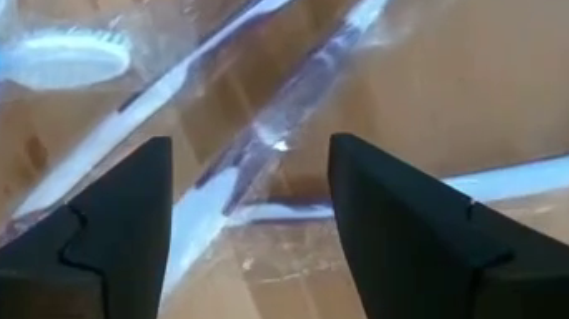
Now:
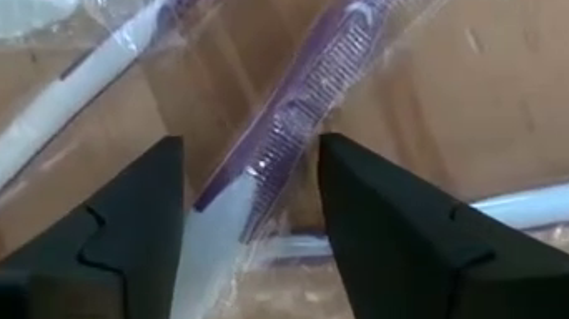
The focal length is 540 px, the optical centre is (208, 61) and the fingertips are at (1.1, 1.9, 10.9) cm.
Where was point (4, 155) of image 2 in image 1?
[75, 164]
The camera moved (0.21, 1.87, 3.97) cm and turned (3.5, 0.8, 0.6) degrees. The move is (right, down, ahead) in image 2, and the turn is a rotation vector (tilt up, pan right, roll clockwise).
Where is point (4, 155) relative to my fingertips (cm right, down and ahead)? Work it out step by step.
In image 1: (75, 164)
Lens distortion: small
Without the rotation = (75, 164) rotated by (-3.5, -0.8, -0.6) degrees = (66, 201)
Parallax in x = 66 - 4 = 62 px
Pixels from centre = 66 - 208 = -142 px
Depth = (focal length * move right - pixels from centre * move ahead) / parallax = (540 * 0.21 - (-142) * 3.97) / 62 = (113.4 - (-563.74)) / 62 = 677.14 / 62 = 10.9 cm
Right of the camera = (x - centre x) * depth / focal length = (4 - 208) * 10.9 / 540 = -4.1 cm
Down from the camera = (y - centre y) * depth / focal length = (155 - 61) * 10.9 / 540 = 1.9 cm
From the fingertips = (right, down, depth) - fingertips = (-4.1, 1.9, 10.9) - (1.1, 1.9, 10.9) = (-5.2, 0.0, 0.0) cm
Between the fingers? no
